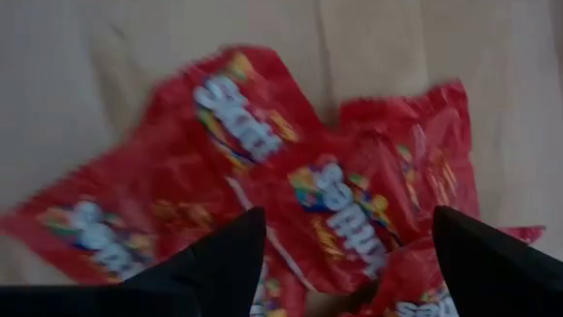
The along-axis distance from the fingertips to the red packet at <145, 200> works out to 1.3 cm.
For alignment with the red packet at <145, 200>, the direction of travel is left.
